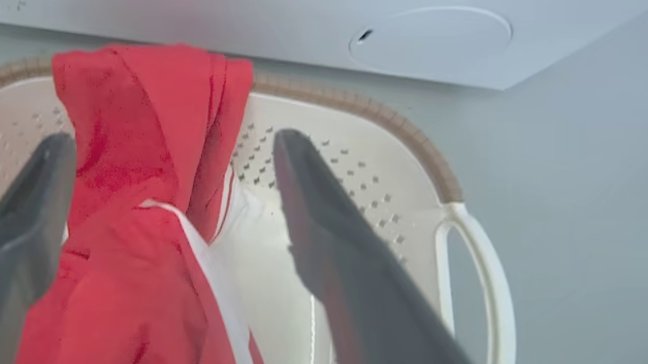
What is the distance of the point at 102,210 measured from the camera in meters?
0.320

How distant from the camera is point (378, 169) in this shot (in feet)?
1.124

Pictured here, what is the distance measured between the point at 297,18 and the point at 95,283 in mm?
233

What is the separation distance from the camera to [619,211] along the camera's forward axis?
550 millimetres

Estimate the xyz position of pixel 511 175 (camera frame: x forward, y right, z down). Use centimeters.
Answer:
(52.1, 16.4, -0.8)

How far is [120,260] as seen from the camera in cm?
27.7

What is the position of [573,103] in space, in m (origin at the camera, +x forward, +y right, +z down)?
(0.569, 0.240, -0.080)

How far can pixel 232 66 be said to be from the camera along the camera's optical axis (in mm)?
279

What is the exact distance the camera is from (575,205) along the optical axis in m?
0.535

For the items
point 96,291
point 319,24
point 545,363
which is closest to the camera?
point 96,291

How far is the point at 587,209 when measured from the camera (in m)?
0.538

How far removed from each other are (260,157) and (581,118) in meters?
0.355

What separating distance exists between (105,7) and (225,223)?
190mm

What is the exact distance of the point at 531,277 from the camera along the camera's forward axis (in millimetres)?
499

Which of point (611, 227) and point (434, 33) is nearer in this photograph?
point (434, 33)

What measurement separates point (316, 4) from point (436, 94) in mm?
196

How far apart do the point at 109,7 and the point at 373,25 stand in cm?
19.8

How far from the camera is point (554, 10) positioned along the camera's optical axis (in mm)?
373

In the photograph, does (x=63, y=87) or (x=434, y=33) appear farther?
(x=434, y=33)

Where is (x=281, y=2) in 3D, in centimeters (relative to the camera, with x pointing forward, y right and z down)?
(35.3, -2.9, -12.6)

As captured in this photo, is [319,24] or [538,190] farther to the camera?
[538,190]

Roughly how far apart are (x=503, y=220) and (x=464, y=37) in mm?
178

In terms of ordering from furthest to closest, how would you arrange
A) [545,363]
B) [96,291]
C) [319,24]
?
[545,363] → [319,24] → [96,291]
